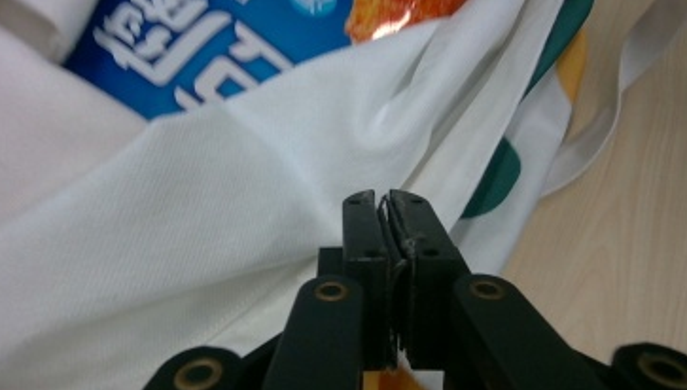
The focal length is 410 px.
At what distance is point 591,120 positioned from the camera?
0.27 metres

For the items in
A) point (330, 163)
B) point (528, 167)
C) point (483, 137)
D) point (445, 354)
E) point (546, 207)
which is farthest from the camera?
point (546, 207)

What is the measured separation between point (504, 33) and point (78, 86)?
0.457 ft

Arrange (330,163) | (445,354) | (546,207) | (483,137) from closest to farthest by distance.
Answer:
(445,354), (330,163), (483,137), (546,207)

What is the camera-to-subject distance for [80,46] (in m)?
0.14

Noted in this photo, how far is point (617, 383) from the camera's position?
0.05 metres

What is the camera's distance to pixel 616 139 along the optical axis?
261 millimetres

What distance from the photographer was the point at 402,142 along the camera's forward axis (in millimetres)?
121

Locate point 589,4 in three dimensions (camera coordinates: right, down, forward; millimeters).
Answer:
(101, -78, 166)

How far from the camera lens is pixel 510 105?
0.463 feet

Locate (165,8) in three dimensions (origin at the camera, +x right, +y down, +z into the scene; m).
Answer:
(-0.062, -0.065, 0.143)

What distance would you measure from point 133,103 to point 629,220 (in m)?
0.26

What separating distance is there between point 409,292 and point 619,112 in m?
0.27

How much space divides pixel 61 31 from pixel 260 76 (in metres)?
0.06

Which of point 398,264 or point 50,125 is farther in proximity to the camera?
point 50,125

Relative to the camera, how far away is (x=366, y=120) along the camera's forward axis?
126mm

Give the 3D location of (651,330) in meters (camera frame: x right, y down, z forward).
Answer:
(0.161, 0.071, 0.210)

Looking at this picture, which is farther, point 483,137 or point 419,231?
point 483,137

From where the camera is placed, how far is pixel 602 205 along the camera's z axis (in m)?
0.24

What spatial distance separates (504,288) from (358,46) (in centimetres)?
9.1

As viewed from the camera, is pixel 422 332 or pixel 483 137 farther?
pixel 483 137

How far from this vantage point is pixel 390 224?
96 millimetres
